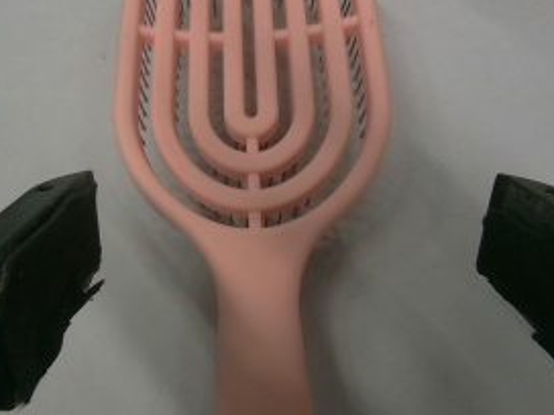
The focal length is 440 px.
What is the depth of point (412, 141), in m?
0.145
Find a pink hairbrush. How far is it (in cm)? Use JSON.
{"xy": [251, 98], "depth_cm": 13.0}
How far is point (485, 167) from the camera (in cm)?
14.0
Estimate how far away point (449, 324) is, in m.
0.123
